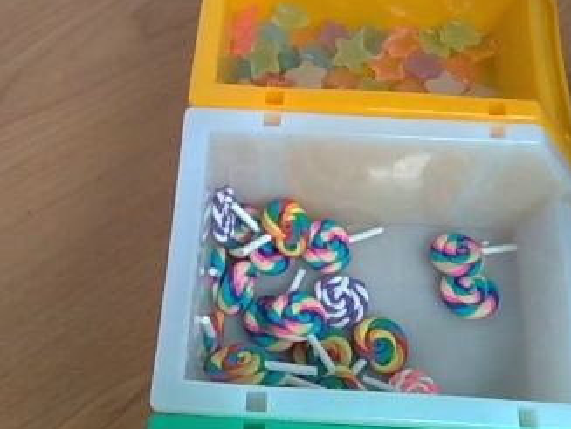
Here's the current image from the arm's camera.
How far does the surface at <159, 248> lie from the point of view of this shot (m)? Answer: Around 0.331 m.
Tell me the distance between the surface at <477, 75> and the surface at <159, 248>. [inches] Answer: Around 7.6 in.
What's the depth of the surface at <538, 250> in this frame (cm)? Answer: About 31.1 cm from the camera.
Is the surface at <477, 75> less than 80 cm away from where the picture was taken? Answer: Yes
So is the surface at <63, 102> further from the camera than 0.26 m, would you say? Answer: Yes
